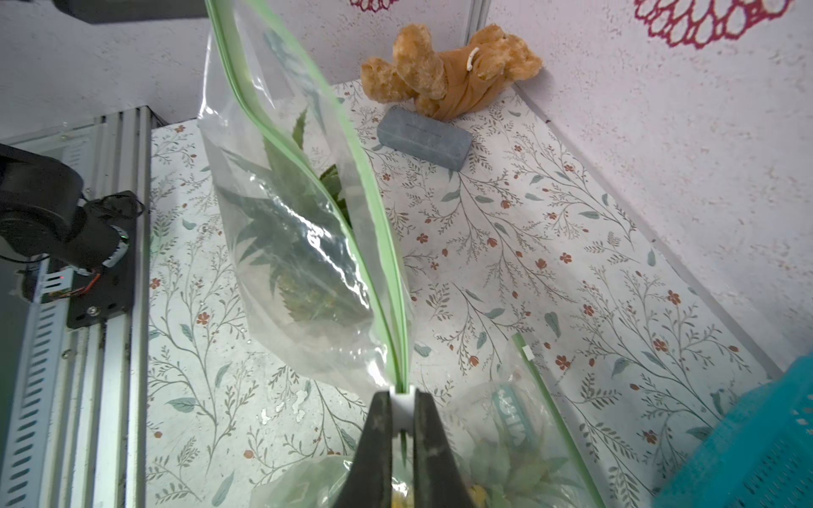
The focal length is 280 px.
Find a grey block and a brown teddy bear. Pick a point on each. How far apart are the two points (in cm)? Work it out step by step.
Grey block: at (430, 140), depth ≈ 48.8 cm
Brown teddy bear: at (453, 81), depth ≈ 47.1 cm
Offset in the image plane ≈ 9.2 cm
Depth offset = 48.8 − 47.1 = 1.7 cm
Total distance = √(offset in the image plane² + depth offset²) = √(9.2² + 1.7²) = 9.4 cm
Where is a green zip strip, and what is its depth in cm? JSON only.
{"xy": [518, 337], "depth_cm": 33.7}
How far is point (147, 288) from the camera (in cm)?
39.1
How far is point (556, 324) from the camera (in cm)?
38.1
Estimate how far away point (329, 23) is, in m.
0.587
